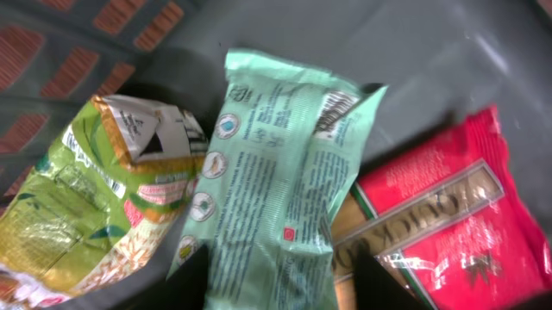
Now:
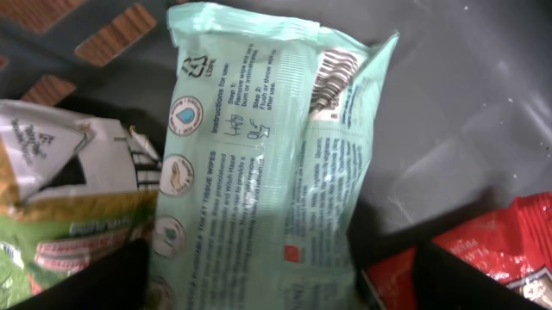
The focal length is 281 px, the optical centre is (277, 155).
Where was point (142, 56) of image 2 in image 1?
[176, 39]
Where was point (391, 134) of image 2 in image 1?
[371, 76]
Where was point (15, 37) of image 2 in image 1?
[103, 42]
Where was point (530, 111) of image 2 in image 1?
[482, 44]
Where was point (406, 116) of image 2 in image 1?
[382, 60]
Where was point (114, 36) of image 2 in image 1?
[157, 28]
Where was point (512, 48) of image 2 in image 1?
out of view
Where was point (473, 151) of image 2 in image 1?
[437, 82]
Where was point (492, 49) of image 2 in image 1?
out of view
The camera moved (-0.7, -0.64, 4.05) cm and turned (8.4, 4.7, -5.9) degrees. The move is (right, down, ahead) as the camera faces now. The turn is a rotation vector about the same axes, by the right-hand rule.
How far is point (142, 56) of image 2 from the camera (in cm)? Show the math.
Same point in image 1: (176, 39)
Lens distortion: small
With the camera's turn undone = (176, 39) rotated by (-8.4, -4.7, 5.9) degrees = (165, 71)
Disparity in x = 165 - 142 = 23 px
Pixels from centre = 165 - 277 = -112 px
Depth = (focal length * move right - pixels from centre * move ahead) / disparity = (281 * (-0.7) - (-112) * 4.05) / 23 = (-196.7 - (-453.6)) / 23 = 256.9 / 23 = 11.2 cm
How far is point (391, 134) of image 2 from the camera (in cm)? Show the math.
Same point in image 1: (371, 76)
Lens distortion: small
With the camera's turn undone = (371, 76) rotated by (-8.4, -4.7, 5.9) degrees = (349, 129)
Disparity in x = 349 - 391 = -42 px
Pixels from centre = 349 - 277 = 72 px
Depth = (focal length * move right - pixels from centre * move ahead) / disparity = (281 * (-0.7) - 72 * 4.05) / (-42) = (-196.7 - 291.6) / (-42) = -488.3 / (-42) = 11.6 cm
